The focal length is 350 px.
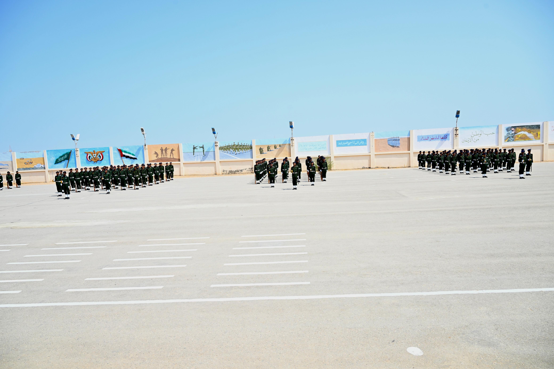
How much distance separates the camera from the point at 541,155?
4069 centimetres

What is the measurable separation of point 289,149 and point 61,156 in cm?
2759

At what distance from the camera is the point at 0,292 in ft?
20.4

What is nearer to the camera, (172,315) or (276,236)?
(172,315)

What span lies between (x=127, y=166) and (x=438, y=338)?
33181mm

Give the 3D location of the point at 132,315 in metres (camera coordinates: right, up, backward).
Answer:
(-2.06, -1.86, -5.03)

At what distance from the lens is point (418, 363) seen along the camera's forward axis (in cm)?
362

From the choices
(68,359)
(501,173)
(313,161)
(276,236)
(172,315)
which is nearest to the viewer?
(68,359)

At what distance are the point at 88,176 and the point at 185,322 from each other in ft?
88.9

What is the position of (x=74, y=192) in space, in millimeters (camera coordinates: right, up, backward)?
(-15823, -602, -27594)

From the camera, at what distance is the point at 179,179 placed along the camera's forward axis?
125 ft

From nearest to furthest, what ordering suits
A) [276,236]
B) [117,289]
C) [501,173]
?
[117,289] → [276,236] → [501,173]

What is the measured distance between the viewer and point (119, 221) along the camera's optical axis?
12.8 m

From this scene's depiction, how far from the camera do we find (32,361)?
13.1 feet

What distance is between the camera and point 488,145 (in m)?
40.8

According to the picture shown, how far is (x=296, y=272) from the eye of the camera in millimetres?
6445

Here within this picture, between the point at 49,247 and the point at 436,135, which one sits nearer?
the point at 49,247

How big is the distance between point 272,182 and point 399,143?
76.5ft

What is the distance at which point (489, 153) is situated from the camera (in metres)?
28.8

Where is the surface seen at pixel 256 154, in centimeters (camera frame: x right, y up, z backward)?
(-244, 361, -4244)

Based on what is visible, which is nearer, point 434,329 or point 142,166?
point 434,329

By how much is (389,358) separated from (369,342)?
34 cm

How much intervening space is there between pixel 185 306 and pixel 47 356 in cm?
172
